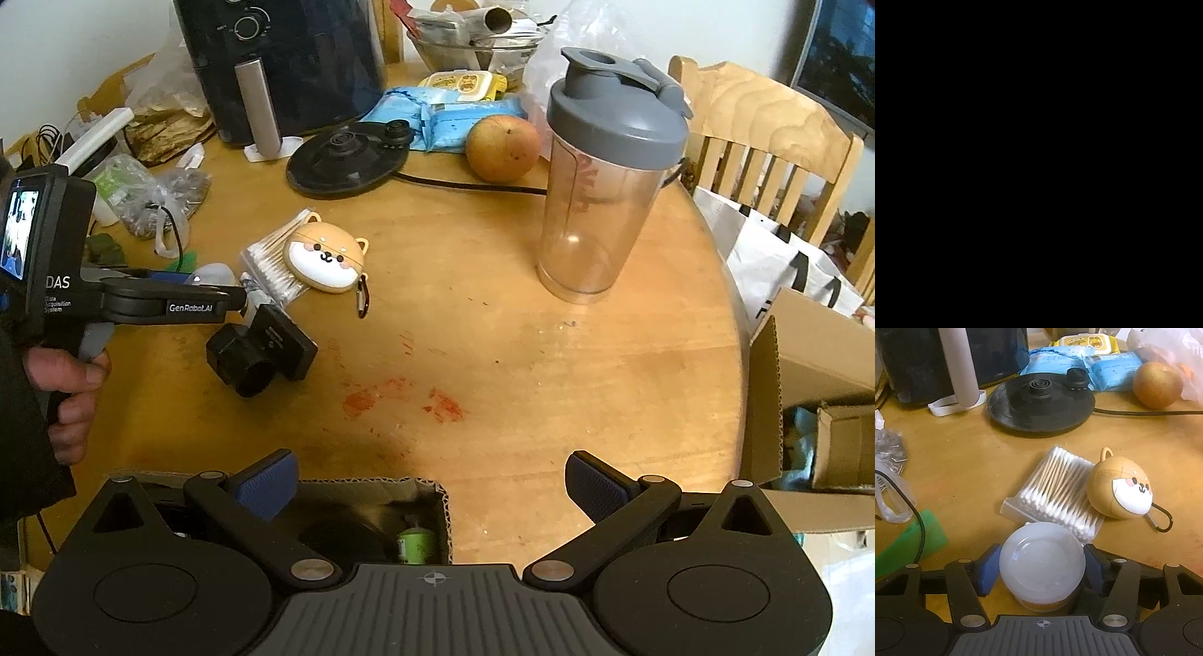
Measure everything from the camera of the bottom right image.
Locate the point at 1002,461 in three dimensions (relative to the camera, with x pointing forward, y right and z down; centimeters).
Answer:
(27.6, -4.3, -3.6)

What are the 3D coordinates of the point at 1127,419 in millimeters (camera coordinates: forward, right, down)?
(316, 126, -104)

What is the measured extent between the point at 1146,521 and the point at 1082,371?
0.769 ft

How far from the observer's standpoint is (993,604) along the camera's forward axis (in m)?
0.18

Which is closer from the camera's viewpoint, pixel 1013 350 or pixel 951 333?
pixel 951 333

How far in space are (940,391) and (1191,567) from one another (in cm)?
40.6

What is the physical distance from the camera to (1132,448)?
0.28 m

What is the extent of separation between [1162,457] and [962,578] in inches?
10.80

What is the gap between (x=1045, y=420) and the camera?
291 millimetres

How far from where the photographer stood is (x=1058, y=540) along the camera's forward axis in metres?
0.14

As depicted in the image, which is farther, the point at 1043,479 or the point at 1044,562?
the point at 1043,479

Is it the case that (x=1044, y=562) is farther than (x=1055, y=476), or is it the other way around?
(x=1055, y=476)

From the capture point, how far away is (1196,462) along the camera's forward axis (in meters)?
0.27

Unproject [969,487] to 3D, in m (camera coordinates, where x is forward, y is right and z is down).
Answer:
(0.255, -0.075, -0.005)

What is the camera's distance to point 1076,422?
0.29 metres

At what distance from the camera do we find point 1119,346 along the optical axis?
1.338ft

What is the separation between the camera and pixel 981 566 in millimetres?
107

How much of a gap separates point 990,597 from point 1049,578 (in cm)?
8.3

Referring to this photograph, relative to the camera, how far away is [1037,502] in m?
0.21

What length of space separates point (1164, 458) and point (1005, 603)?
0.808 feet

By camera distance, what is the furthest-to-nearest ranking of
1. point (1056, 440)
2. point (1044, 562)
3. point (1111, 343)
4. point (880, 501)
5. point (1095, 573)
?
point (1111, 343) > point (1056, 440) > point (880, 501) > point (1044, 562) > point (1095, 573)

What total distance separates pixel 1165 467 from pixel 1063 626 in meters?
0.26

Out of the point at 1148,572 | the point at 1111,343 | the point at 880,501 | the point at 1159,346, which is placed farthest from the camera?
the point at 1111,343
